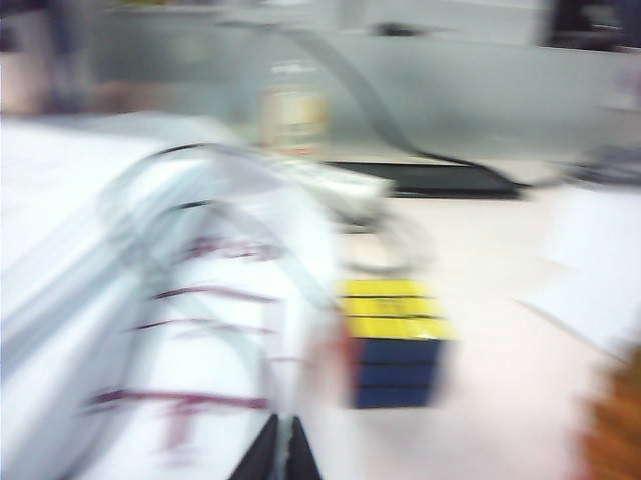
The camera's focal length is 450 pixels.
Q: i need the depth for the point at <148, 300>
A: 29.9 cm
Q: i need the depth for the point at <175, 257>
A: 33.5 cm
Q: i need the depth for the point at <614, 291>
A: 41.8 cm
Q: i need the depth for the point at <503, 330>
A: 35.7 cm
Q: i need the depth for the point at <569, 64>
A: 65.4 cm
Q: i need the depth for the point at <34, 416>
A: 18.6 cm
